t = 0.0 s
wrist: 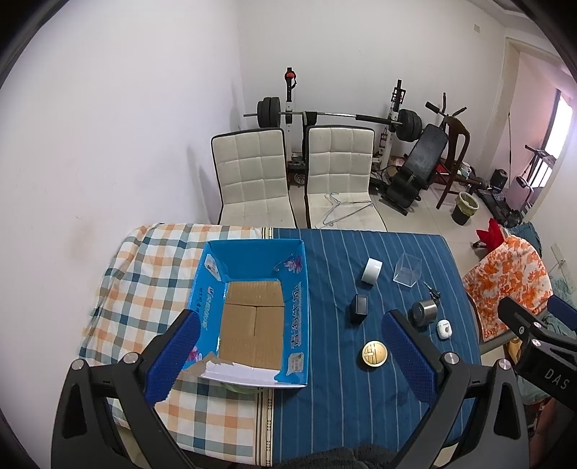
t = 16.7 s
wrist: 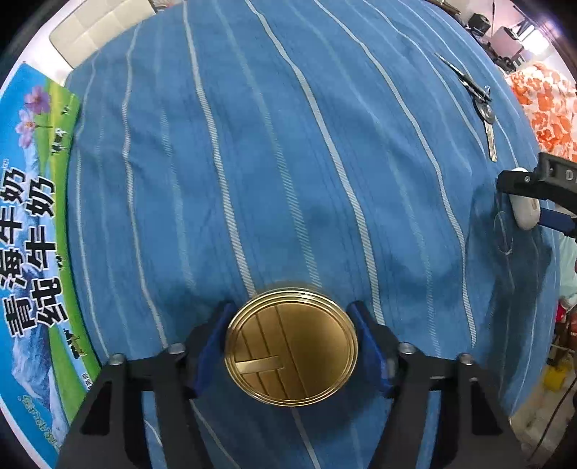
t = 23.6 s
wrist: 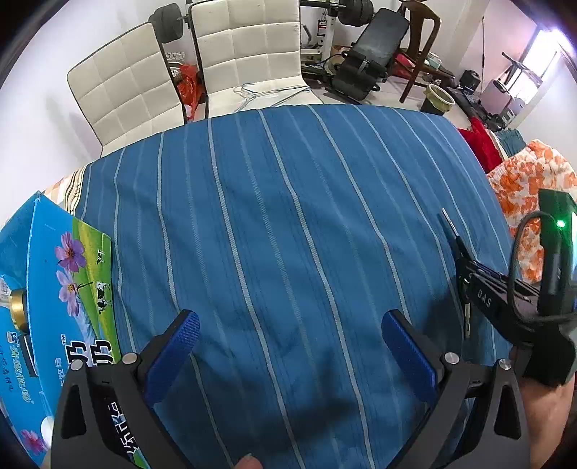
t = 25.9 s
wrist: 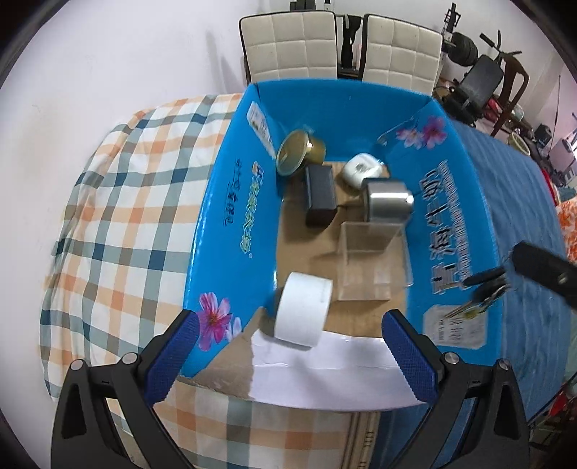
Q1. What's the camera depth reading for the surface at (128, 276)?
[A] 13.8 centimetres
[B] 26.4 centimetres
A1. B

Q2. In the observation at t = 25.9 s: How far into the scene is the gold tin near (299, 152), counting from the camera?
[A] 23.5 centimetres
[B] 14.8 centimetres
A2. A

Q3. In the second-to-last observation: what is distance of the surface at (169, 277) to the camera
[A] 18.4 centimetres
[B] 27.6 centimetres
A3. A

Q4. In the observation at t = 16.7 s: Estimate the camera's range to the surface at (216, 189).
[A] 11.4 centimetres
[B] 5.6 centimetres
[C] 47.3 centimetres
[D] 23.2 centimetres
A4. A

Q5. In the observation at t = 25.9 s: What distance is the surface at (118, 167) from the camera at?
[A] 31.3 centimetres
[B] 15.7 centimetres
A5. A

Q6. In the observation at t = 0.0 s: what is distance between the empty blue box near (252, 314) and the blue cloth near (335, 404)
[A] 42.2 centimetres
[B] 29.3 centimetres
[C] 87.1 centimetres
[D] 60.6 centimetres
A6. B

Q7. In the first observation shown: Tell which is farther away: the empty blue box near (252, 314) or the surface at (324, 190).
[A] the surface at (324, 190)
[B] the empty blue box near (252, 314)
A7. A

